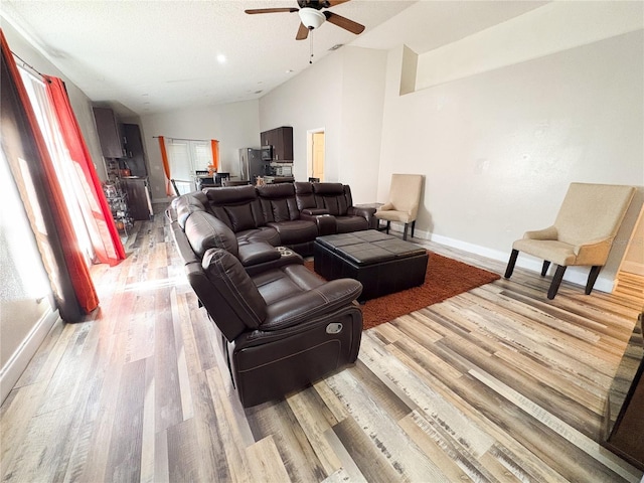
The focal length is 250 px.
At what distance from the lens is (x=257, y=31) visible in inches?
121

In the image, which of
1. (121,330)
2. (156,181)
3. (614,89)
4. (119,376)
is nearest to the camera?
(119,376)

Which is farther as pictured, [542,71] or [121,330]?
[542,71]

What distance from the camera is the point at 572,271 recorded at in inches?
111

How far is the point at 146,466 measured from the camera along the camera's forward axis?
1.08 metres

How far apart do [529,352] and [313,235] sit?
2399 millimetres

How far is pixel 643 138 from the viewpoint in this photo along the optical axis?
90.9 inches

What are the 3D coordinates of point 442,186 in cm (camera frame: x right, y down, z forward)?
(191, -87, 398)

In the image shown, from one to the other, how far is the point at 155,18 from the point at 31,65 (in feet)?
4.52

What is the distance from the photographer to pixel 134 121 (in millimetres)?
7234

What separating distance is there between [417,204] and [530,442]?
3426 mm

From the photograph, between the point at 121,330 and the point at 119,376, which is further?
the point at 121,330

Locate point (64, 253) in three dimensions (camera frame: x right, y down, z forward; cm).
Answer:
(-203, 9, 198)

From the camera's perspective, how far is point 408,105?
4219 mm

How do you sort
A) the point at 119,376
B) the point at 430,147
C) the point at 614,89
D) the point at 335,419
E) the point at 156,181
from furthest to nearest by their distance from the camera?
the point at 156,181 > the point at 430,147 > the point at 614,89 > the point at 119,376 > the point at 335,419

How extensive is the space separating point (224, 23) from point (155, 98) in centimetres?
372

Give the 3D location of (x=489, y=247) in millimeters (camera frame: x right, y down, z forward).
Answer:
(2362, 78, 3543)

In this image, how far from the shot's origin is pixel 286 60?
4352 mm

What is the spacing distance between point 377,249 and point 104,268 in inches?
130

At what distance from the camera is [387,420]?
4.22 feet

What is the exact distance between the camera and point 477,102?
3398 mm

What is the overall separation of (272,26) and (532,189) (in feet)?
12.1

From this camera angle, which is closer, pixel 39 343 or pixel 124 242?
pixel 39 343
